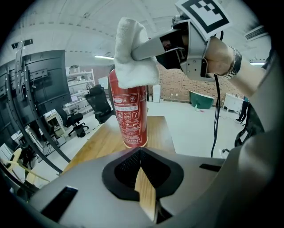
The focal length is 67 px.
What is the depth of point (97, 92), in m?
1.402
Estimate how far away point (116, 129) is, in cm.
52.3
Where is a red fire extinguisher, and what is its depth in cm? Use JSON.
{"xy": [130, 117], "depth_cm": 21.6}
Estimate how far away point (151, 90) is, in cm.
340.8
